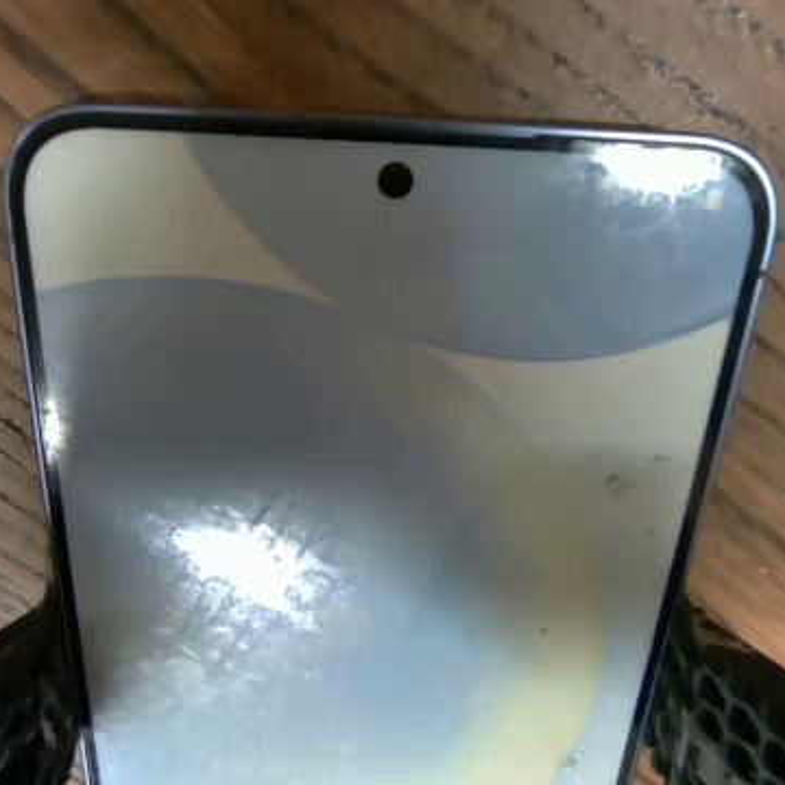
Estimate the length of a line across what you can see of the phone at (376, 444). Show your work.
Real size ≈ 7.7 cm
Endpoints: (35, 444), (718, 444)
Apparent size = 718 - 35 = 683 px
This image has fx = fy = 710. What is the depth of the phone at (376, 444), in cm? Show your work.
Depth = focal length · real size / apparent size = 710 · 7.7 / 683 = 8.0 cm
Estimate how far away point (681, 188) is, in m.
0.070
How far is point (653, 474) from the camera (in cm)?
8.1
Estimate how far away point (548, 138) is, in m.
0.069
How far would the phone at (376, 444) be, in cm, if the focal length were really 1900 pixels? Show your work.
Depth = focal length · real size / apparent size = 1900 · 7.7 / 683 = 21.4 cm
